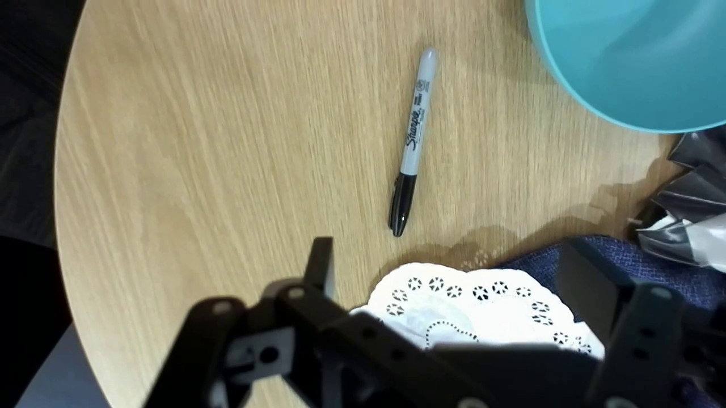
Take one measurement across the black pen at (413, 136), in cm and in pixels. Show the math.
Real size ≈ 13.6 cm
Edges: (395, 235), (430, 48)
Size in the image = sqrt((430 - 395)^2 + (235 - 48)^2) = 190 px
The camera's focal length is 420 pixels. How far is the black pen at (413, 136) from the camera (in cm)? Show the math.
Depth = focal length * real size / size in the image = 420 * 13.6 / 190 = 30.1 cm
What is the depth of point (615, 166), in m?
0.313
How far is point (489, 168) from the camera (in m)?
0.310
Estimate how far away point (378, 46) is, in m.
0.277
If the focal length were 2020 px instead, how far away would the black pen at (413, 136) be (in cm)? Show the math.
Depth = focal length * real size / size in the image = 2020 * 13.6 / 190 = 144.6 cm
